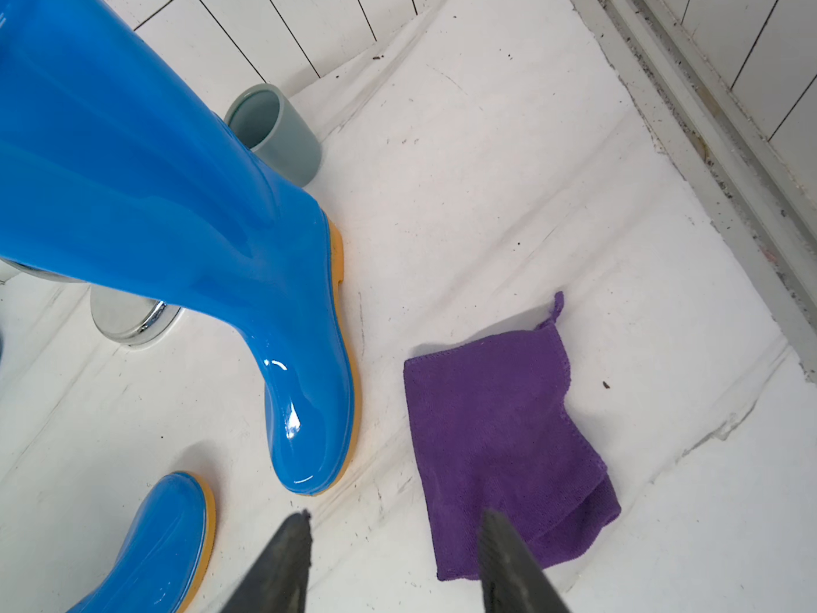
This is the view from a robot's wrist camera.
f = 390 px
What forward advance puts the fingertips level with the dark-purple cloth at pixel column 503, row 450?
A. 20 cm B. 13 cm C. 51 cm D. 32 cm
B
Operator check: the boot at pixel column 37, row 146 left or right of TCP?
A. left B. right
A
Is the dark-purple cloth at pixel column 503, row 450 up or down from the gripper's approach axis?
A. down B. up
A
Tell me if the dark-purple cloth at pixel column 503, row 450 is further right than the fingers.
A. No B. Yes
B
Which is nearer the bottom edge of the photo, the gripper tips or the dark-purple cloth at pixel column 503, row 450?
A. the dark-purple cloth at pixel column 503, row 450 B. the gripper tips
B
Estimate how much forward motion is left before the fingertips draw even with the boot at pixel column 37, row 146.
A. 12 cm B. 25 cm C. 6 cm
A
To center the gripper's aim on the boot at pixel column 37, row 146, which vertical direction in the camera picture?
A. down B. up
B
